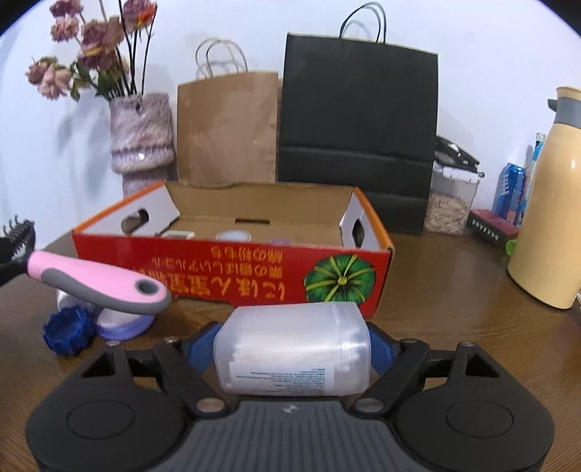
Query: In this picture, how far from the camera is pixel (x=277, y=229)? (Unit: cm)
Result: 42.7cm
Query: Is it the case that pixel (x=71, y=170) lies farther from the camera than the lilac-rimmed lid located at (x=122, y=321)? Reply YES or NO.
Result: YES
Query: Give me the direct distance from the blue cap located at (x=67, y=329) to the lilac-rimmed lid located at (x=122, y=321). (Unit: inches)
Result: 2.4in
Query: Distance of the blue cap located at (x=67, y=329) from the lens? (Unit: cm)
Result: 18.0cm
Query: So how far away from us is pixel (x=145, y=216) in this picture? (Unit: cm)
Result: 37.1cm
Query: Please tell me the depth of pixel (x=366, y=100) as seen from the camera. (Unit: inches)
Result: 14.0in
